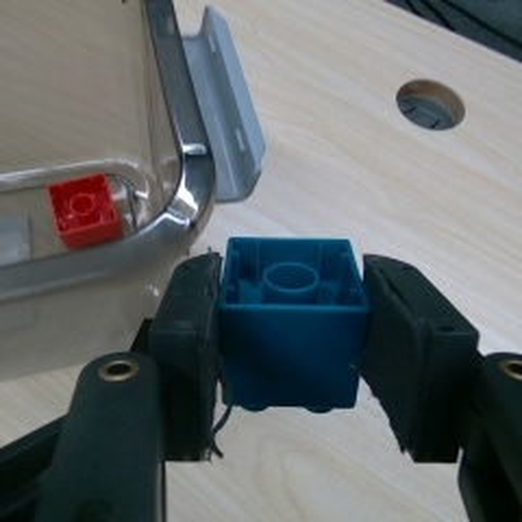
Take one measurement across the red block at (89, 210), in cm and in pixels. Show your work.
Actual span ≈ 3.3 cm
Opposite edges: (55, 219), (115, 205)
Span in the image = √((115 - 55)² + (219 - 205)²) = 62 px
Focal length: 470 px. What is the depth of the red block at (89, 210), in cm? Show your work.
Depth = focal length · actual span / span in the image = 470 · 3.3 / 62 = 25.0 cm
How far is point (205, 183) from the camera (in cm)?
13.9
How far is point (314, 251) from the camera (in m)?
0.110
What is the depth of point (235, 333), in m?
0.092
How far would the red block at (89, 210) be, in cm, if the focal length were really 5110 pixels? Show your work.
Depth = focal length · actual span / span in the image = 5110 · 3.3 / 62 = 272.0 cm
